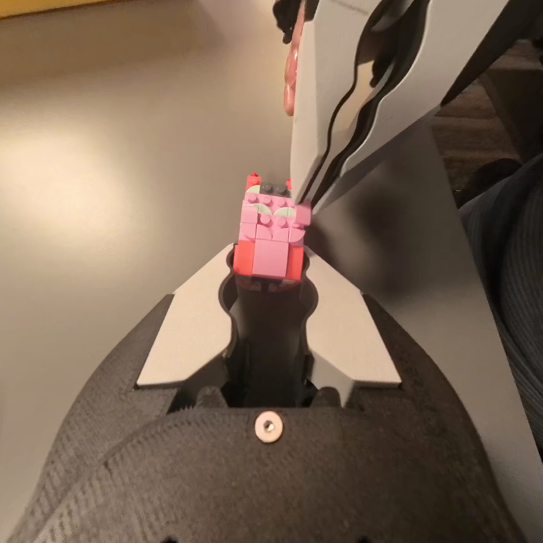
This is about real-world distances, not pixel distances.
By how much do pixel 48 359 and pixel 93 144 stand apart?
0.473ft

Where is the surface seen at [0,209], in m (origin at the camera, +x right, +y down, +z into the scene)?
(-0.168, -0.038, 0.141)

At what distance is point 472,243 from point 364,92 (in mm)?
190

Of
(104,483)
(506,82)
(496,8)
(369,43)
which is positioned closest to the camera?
(104,483)

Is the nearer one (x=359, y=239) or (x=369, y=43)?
(x=369, y=43)

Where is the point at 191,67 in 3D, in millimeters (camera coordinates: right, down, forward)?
(-70, -176, 197)

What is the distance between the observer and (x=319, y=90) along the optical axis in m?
0.088

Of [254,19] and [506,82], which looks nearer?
[254,19]

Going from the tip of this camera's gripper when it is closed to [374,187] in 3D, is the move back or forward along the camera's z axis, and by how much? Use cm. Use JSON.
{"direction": "forward", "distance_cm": 3.3}

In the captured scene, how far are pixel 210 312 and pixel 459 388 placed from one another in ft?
0.549

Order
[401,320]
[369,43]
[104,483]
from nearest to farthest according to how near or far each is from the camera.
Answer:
[104,483], [369,43], [401,320]

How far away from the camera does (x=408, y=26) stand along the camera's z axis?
9.0cm

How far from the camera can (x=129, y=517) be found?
0.039 metres

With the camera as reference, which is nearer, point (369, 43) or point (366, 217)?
point (369, 43)

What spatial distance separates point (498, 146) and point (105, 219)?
1795 mm

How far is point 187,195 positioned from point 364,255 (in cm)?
13.5

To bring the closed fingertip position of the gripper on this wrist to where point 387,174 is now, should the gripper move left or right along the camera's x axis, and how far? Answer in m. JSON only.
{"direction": "right", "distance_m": 0.097}

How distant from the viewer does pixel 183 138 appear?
0.175 metres

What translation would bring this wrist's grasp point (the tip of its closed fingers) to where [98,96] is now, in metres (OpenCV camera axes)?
(-0.133, -0.120, 0.024)

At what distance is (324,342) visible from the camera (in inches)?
2.91

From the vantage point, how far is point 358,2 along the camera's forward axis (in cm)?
7.8

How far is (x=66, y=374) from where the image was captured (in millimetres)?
122

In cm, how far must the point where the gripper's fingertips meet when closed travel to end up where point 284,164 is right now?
7.6

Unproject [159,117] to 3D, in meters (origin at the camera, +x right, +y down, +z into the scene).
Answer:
(-0.088, -0.120, 0.178)

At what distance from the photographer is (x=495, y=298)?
204mm

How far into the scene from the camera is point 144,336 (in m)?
0.076

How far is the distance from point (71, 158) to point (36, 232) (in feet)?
0.189
